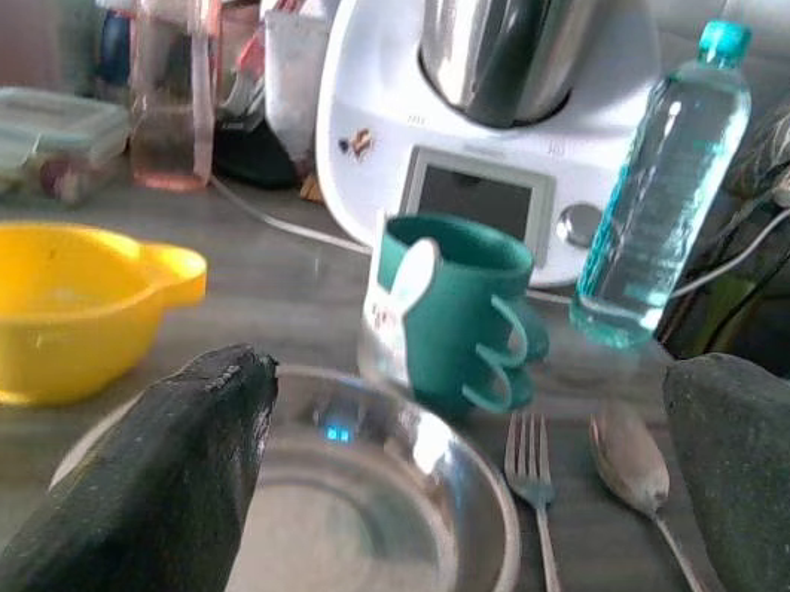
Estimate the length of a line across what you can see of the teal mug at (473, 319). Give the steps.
True size ≈ 9.1 cm
Edges: (364, 299), (546, 333)
Size in the image = √((546 - 364)² + (333 - 299)²) = 185 px
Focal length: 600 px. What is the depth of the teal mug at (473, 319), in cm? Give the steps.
Depth = focal length · true size / size in the image = 600 · 9.1 / 185 = 29.5 cm
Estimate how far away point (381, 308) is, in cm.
29.5
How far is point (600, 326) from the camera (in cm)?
46.3
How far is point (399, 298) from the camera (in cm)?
28.4
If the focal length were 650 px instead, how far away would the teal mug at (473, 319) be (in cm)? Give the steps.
Depth = focal length · true size / size in the image = 650 · 9.1 / 185 = 32.0 cm
